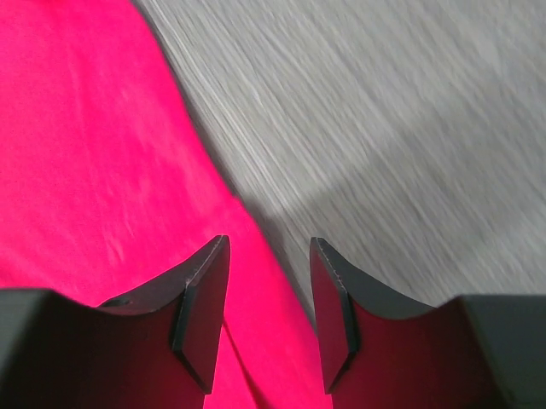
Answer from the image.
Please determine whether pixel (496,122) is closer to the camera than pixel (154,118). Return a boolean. true
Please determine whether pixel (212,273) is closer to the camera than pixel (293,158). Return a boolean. true
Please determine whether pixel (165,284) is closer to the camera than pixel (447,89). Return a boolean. true
